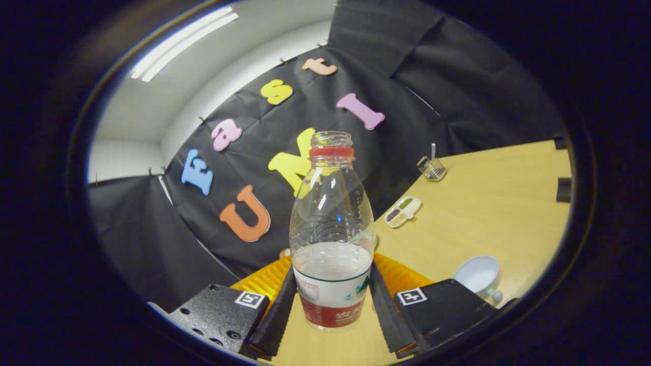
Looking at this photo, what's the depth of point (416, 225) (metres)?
The camera is 0.492 metres from point (416, 225).
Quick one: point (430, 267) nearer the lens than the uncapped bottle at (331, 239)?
No
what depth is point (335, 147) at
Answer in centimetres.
9.8 centimetres or so.
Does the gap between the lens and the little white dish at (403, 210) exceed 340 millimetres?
Yes
